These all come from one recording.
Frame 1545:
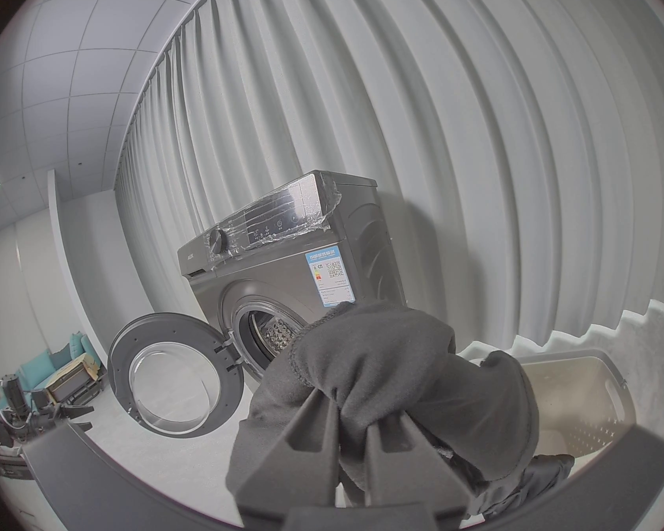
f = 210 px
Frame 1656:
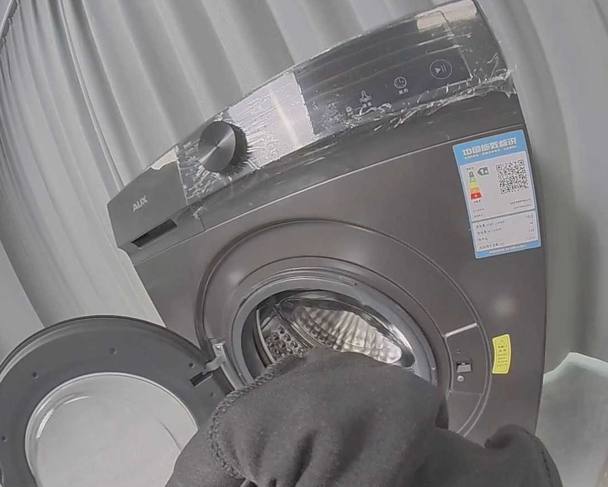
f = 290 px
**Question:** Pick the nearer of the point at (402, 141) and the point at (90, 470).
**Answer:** The point at (402, 141)

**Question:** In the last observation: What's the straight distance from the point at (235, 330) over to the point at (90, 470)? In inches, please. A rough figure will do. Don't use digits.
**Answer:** Fourteen inches

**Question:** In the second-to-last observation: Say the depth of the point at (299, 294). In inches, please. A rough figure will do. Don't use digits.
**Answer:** Sixteen inches

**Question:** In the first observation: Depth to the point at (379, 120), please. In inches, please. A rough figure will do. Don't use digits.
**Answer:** Twenty-seven inches

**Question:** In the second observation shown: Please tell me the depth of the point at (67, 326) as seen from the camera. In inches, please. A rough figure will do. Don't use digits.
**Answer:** Fourteen inches

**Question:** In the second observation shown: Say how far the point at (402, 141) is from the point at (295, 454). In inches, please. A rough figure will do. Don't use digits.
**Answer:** Eleven inches

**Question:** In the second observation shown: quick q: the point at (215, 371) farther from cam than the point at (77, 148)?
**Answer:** No

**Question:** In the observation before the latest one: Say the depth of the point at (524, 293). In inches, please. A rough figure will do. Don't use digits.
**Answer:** Twenty-five inches

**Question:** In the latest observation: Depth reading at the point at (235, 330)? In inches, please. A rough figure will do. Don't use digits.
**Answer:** Seventeen inches

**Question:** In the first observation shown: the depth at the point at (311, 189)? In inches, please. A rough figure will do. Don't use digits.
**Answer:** Thirteen inches

